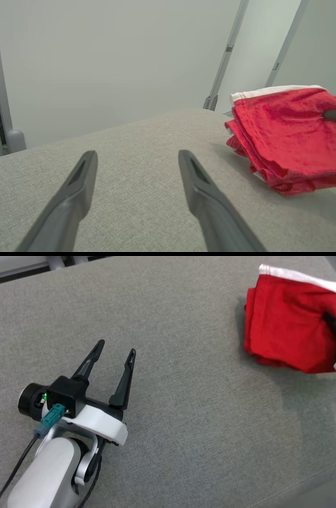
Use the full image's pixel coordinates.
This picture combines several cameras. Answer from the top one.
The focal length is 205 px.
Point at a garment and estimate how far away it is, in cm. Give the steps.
Location: (296, 136)
Edges: (298, 85), (316, 190)
Size in pixels = sqrt((316 - 298)^2 + (190 - 85)^2) = 107 px
Physical size ≈ 14.8 cm
Depth = focal length * physical size / size in pixels = 205 * 14.8 / 107 = 28.4 cm
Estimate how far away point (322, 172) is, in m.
0.237
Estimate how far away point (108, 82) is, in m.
0.672
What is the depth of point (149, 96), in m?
0.829
